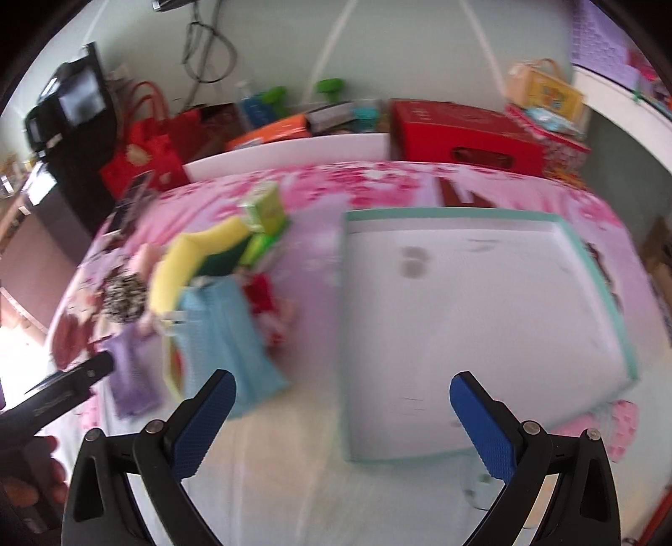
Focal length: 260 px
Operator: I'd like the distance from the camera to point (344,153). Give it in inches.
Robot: 15.8
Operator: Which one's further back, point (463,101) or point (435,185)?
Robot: point (463,101)
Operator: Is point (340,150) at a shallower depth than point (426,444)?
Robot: No
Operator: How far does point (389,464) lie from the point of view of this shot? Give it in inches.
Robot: 5.9
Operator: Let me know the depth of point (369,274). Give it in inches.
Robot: 9.6
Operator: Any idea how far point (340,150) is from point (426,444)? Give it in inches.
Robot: 17.2
